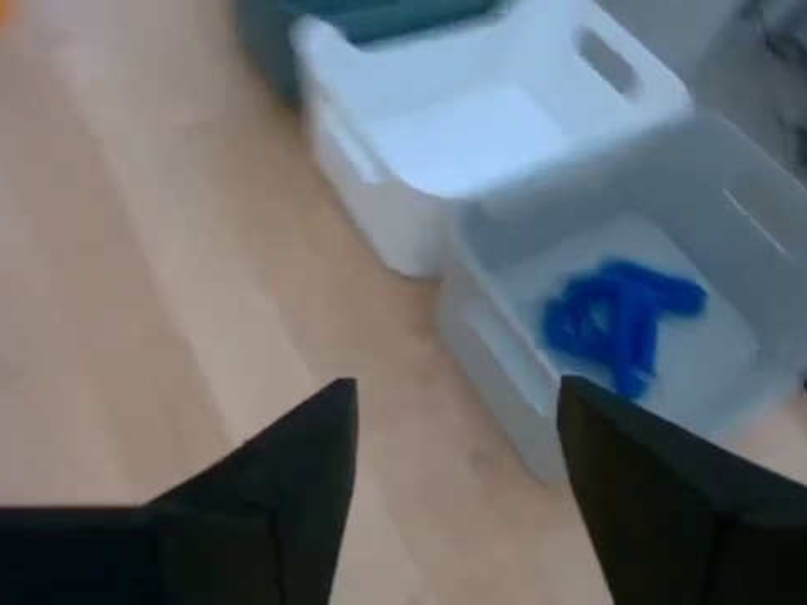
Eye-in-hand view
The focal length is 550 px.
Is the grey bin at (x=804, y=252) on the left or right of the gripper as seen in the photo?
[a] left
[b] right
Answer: b
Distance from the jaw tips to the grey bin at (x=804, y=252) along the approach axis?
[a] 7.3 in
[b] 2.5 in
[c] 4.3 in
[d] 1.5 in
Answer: a
